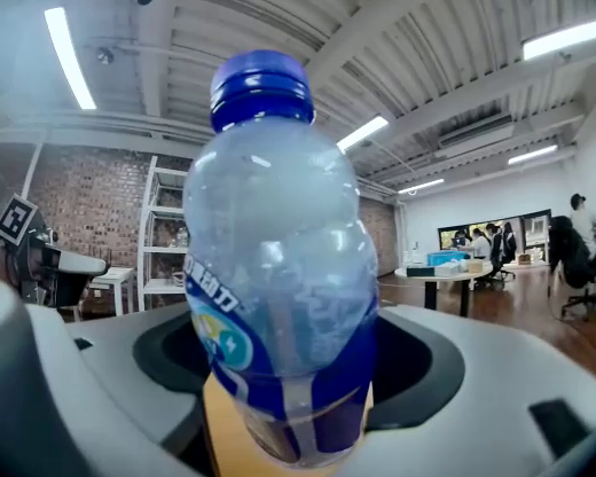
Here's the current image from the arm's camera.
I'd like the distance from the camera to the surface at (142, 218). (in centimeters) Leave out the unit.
130.4
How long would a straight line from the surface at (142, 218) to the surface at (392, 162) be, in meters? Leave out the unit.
4.570
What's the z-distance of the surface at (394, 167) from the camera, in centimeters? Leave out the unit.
362.5
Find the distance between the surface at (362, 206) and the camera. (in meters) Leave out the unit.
4.335
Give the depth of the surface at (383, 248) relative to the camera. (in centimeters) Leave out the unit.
473.1
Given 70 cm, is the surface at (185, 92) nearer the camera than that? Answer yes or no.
No.
